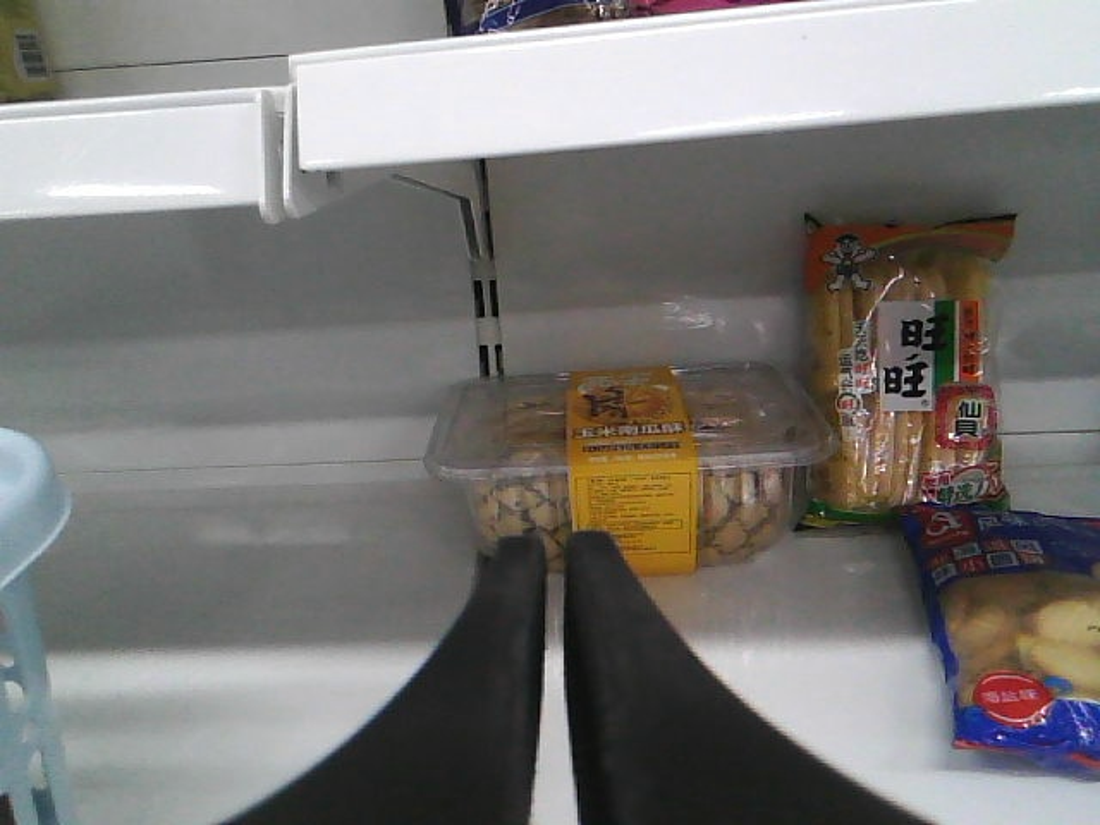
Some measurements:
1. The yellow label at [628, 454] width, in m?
0.072 m
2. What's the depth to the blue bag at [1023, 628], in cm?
40.3 cm
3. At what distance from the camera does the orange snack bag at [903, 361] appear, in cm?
54.2 cm
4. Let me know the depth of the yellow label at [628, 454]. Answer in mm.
479 mm
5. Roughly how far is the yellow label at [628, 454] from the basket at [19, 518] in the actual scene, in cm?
31.1 cm
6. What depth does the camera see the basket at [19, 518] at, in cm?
23.1 cm
